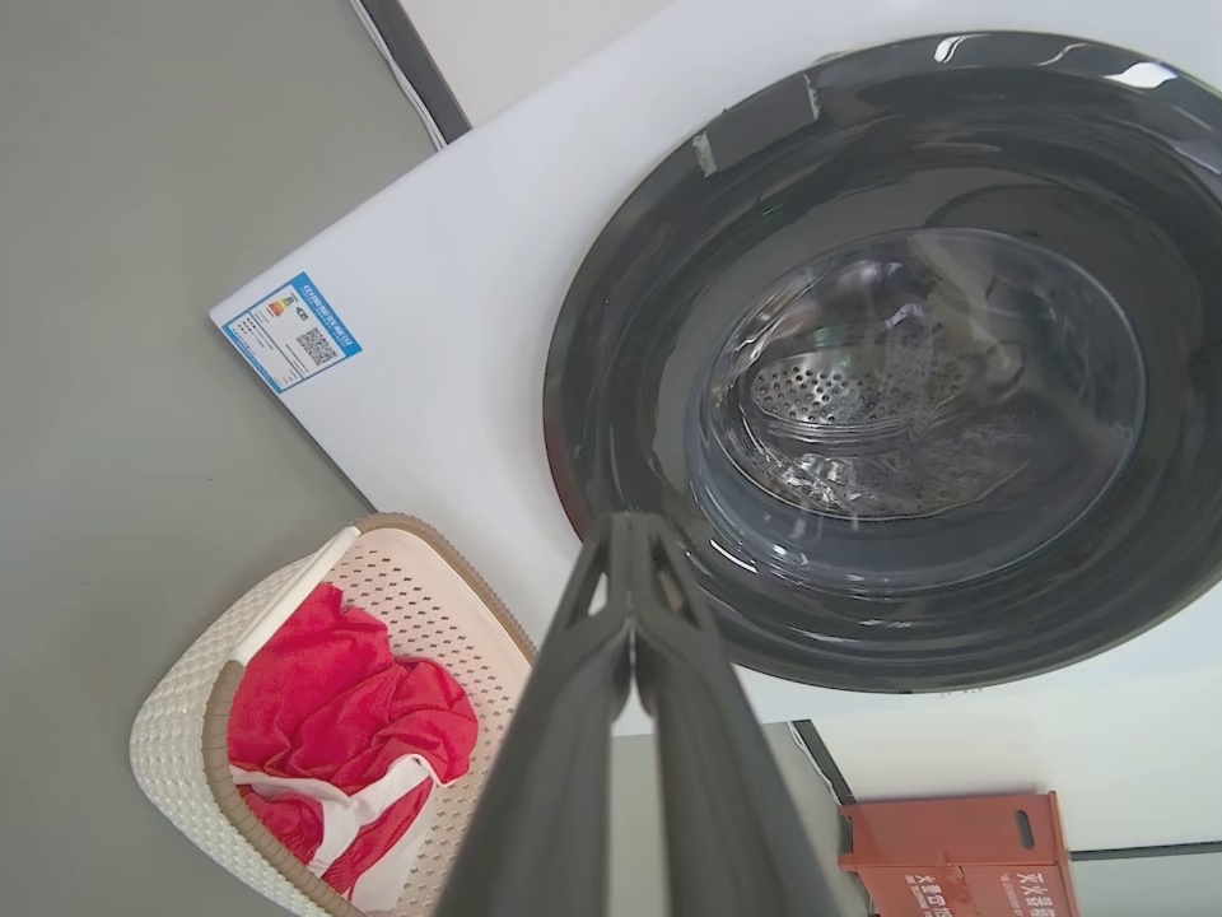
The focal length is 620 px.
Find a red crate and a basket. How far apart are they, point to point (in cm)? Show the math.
Red crate: pixel (952, 846), depth ≈ 125.1 cm
Basket: pixel (196, 713), depth ≈ 32.7 cm
Offset in the image plane ≈ 115.2 cm
Depth offset = 125.1 - 32.7 = 92.4 cm
Distance = √(offset in the image plane² + depth offset²) = √(115.2² + 92.4²) = 147.7 cm
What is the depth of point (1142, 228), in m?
0.30
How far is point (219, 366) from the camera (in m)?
0.50
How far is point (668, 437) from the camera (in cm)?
45.1
